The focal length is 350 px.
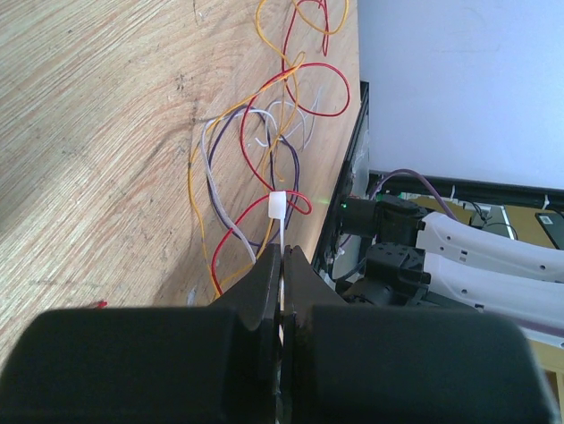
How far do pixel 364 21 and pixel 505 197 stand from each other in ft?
1.720

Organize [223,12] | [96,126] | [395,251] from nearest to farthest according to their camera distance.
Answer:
1. [96,126]
2. [223,12]
3. [395,251]

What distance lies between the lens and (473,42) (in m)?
0.612

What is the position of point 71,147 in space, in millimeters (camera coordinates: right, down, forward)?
(-81, -25, 133)

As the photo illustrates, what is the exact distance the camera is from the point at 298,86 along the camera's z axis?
35.4cm

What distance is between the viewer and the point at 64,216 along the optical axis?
135 mm

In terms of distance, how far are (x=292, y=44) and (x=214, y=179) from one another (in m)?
0.171

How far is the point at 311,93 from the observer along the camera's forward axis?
1.303 feet

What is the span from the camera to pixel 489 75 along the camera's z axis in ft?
2.116

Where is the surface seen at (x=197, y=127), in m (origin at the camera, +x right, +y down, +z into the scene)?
(-0.050, -0.050, 0.207)

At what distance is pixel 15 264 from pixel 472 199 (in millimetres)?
930

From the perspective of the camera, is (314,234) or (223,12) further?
(314,234)

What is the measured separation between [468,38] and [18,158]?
0.706 metres

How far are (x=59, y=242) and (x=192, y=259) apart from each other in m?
0.094

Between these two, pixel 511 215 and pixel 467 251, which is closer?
pixel 467 251

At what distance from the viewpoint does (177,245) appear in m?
0.205

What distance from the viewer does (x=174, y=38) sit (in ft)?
0.585

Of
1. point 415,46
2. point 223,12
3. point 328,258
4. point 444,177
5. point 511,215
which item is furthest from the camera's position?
point 511,215

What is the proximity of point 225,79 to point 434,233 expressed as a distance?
1.198ft

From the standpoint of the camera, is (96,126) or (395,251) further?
(395,251)

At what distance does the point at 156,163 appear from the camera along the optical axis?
17.9 centimetres

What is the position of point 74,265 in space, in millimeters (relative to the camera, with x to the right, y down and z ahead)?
(-85, 22, 142)

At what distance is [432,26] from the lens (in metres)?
0.613
